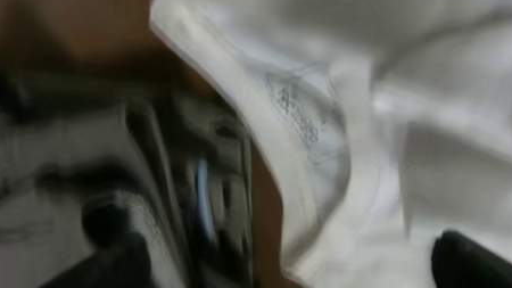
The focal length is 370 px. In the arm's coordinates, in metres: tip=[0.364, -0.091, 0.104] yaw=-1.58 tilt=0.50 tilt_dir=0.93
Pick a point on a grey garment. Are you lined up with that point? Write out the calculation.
Grey garment: pixel (17, 262)
Spot straight below the gripper: (370, 155)
Gap right in the image ≈ -0.212 m
Gap up in the image ≈ -0.084 m
Image right, in the arm's axes = (cos(yaw), sin(yaw)) = (cos(-1.58), sin(-1.58)) = (-0.009, -1.000)
Image up, in the arm's axes = (-sin(yaw), cos(yaw)) = (1.000, -0.009)
Move = gap right × image right + gap up × image up = -0.212 × (-0.009, -1.000) + (-0.084) × (1.000, -0.009) = (-0.082, 0.213) m
Target = tip + move = (0.364, -0.091) + (-0.082, 0.213) = (0.282, 0.122) m
Length of the move = √((-0.082)² + 0.213²) = 0.228 m
Lined up (within 0.02 m)? 0.228 ≥ 0.02, so no
